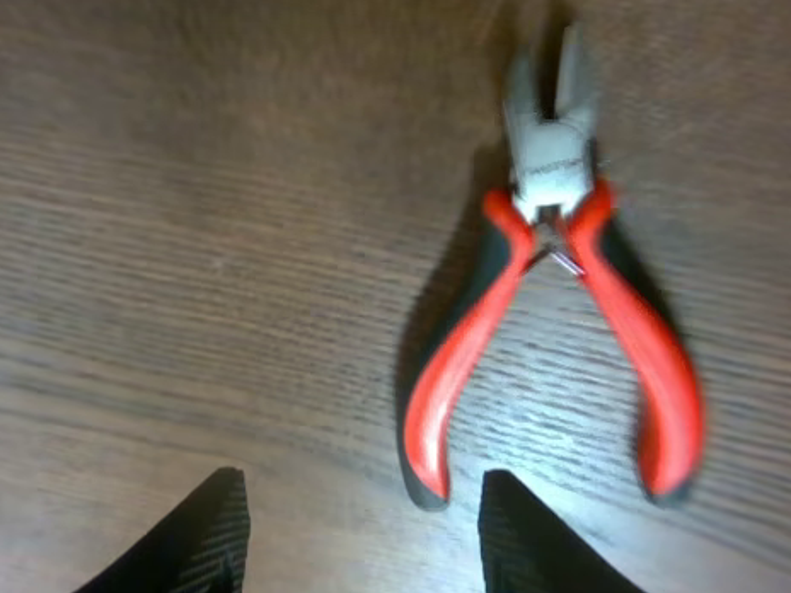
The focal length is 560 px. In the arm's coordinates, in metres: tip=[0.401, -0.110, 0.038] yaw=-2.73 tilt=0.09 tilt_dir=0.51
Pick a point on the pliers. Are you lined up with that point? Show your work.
Pliers: pixel (560, 196)
Going straight down, the gripper lands at: (378, 355)
Offset right in the image ≈ 0.035 m
Offset up in the image ≈ 0.045 m
Image right, in the arm's axes = (cos(yaw), sin(yaw)) = (cos(-2.73), sin(-2.73)) = (-0.916, -0.400)
Image up, in the arm's axes = (-sin(yaw), cos(yaw)) = (0.400, -0.916)
Move = offset right × image right + offset up × image up = 0.035 × (-0.916, -0.400) + 0.045 × (0.400, -0.916) = (-0.014, -0.055) m
Target = tip + move = (0.401, -0.110) + (-0.014, -0.055) = (0.387, -0.165) m
Distance to move = √((-0.014)² + (-0.055)²) = 0.057 m
Lined up (within 0.02 m)? 0.057 ≥ 0.02, so no
